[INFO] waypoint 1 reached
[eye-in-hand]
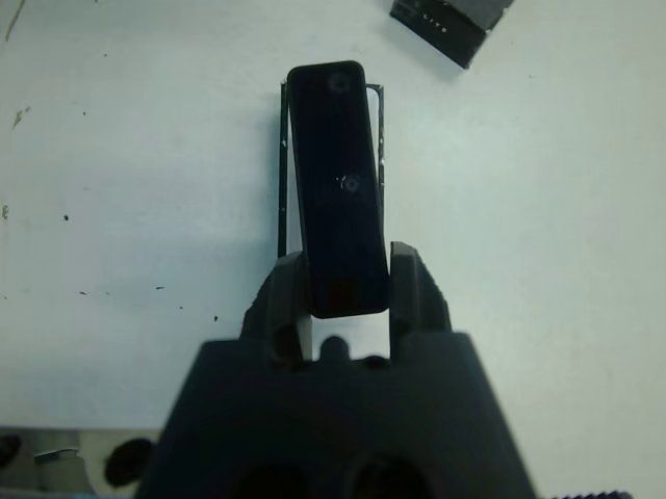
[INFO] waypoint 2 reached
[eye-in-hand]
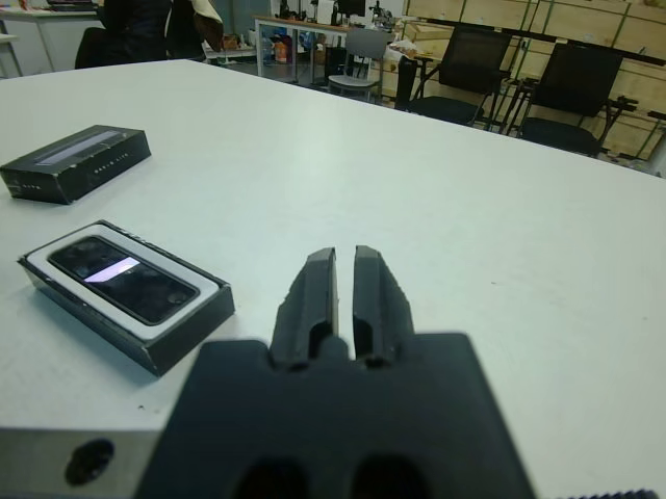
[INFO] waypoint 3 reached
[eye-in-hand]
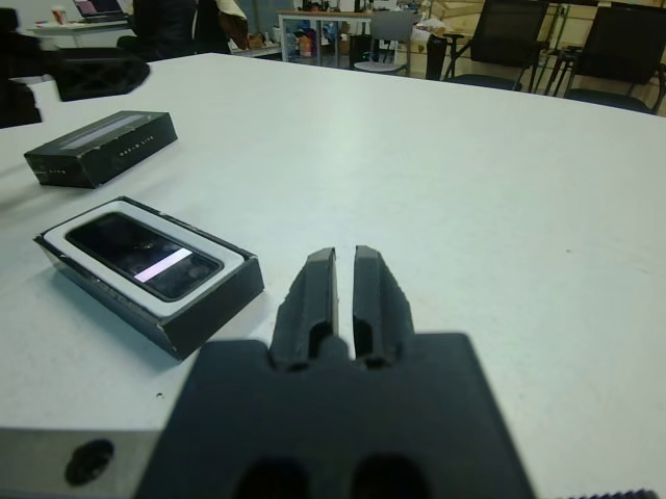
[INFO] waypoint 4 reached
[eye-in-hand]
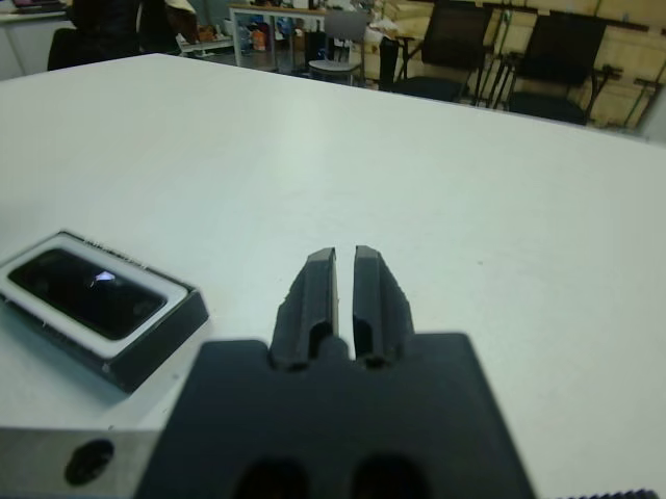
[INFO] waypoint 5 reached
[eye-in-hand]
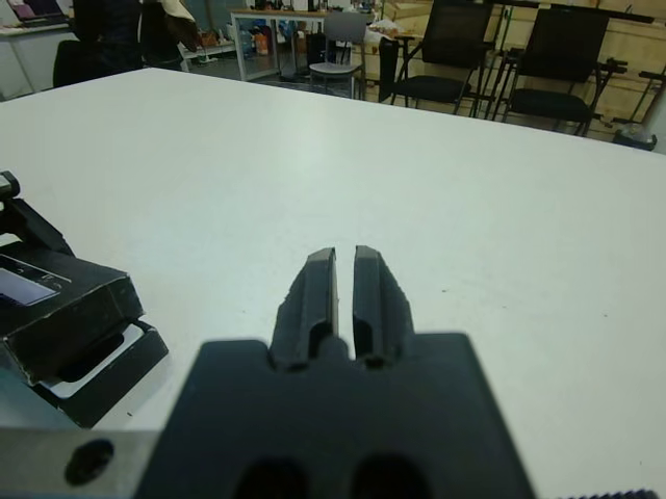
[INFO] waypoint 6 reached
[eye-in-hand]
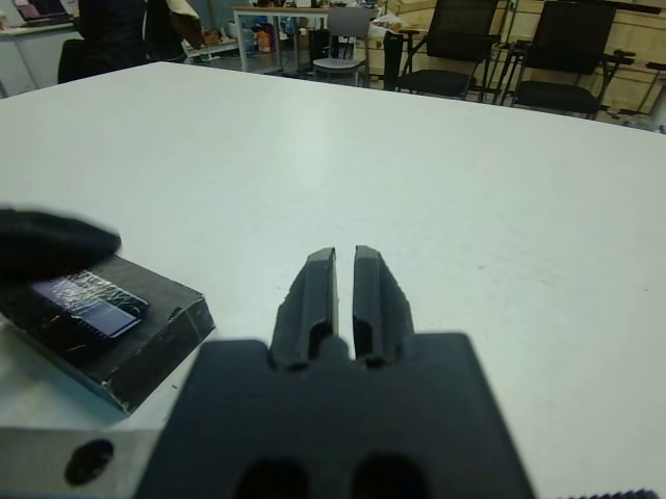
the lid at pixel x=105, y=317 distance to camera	0.15 m
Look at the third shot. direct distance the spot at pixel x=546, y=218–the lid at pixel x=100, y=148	0.33 m
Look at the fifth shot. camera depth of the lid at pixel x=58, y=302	0.13 m
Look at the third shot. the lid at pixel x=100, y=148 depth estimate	0.23 m
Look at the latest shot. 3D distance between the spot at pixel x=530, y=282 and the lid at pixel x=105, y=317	0.24 m
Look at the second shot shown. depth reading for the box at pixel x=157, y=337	0.13 m
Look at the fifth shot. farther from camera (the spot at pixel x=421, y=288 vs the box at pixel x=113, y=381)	the spot at pixel x=421, y=288
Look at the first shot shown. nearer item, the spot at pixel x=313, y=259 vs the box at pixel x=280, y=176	the spot at pixel x=313, y=259
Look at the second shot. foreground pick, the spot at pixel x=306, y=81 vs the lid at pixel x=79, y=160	the lid at pixel x=79, y=160
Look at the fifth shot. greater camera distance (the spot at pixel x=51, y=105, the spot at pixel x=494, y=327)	the spot at pixel x=51, y=105
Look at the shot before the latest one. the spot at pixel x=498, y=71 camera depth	2.13 m
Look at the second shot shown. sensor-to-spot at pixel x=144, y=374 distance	0.14 m
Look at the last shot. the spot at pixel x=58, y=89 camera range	0.58 m
